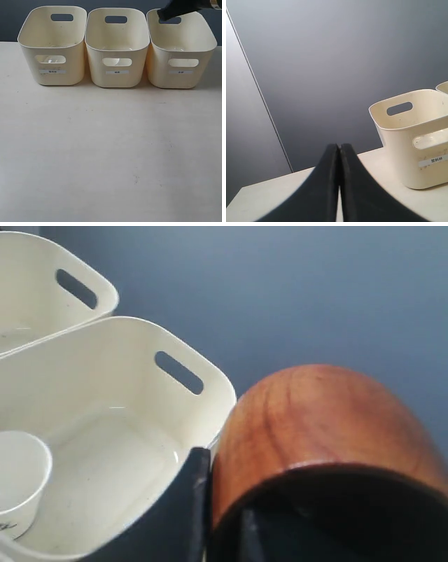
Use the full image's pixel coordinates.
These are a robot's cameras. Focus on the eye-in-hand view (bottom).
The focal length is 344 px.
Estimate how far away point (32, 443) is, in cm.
31.2
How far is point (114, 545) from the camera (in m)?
0.063
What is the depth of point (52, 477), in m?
0.379
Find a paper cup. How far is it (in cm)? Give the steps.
Pixel: (21, 481)
Edge pixels: (26, 433), (26, 530)
Size in the image = 530 - 433 = 97 px
Physical size ≈ 9.4 cm
Distance = focal length * physical size / size in the image = 344 * 9.4 / 97 = 33.3 cm
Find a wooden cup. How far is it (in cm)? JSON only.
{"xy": [315, 429], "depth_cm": 8.2}
